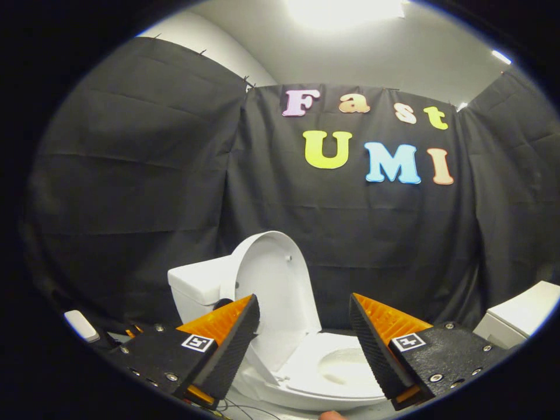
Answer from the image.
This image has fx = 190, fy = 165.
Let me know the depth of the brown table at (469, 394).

I'd need a view that shows the brown table, and this one doesn't.

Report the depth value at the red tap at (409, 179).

No red tap in view, so I can't say.

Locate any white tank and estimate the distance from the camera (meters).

(195, 286), 0.27 m

